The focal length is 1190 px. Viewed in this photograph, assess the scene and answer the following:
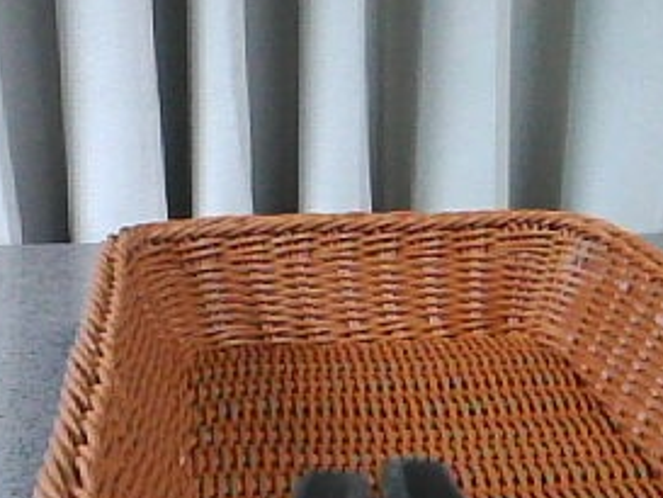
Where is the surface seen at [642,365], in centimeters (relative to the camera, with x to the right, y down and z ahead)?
(12.5, 4.7, 47.5)

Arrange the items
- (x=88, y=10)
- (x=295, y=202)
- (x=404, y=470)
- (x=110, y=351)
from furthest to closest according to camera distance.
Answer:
(x=295, y=202)
(x=88, y=10)
(x=110, y=351)
(x=404, y=470)

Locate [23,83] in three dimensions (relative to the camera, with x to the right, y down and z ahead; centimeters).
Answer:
(-19.2, -10.3, 75.8)

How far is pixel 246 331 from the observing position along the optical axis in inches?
22.06

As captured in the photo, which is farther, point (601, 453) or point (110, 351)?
point (601, 453)

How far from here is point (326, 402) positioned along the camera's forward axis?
49.2 centimetres

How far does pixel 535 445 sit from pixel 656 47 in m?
0.386

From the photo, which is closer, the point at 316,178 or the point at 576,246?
the point at 576,246

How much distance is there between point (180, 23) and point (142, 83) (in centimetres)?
4.8

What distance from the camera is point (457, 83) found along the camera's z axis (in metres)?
0.756

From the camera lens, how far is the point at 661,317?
0.478 metres

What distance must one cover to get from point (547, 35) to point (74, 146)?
1.029ft

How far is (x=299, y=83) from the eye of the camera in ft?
2.489

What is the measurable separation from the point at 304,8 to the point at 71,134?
0.167 metres

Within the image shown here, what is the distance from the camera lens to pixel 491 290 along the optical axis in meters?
0.575

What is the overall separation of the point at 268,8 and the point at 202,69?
0.188ft

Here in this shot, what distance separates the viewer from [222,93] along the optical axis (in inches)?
29.31

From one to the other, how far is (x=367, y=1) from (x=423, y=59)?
2.04 inches

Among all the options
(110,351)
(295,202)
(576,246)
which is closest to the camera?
(110,351)

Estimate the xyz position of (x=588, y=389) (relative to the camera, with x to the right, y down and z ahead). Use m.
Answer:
(0.110, 0.060, 0.505)

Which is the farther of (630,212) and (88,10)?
(630,212)

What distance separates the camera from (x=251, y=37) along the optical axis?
747mm

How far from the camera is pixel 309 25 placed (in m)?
0.740
